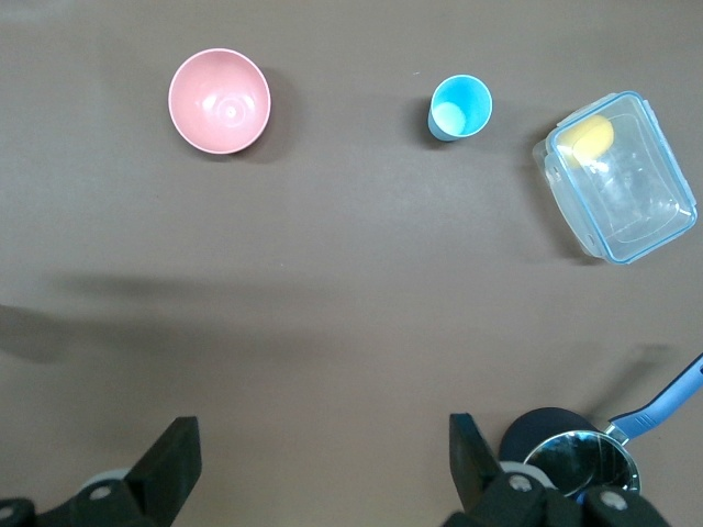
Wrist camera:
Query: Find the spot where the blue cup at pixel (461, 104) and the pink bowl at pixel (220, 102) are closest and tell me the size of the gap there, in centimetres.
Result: 21.0 cm
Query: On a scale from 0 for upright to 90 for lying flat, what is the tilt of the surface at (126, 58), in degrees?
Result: 90 degrees
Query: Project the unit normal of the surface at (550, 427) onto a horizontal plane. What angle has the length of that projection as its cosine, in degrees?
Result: 3 degrees
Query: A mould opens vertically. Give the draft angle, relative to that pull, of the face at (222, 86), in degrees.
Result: 67 degrees
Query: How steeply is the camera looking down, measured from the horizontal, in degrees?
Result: 84 degrees
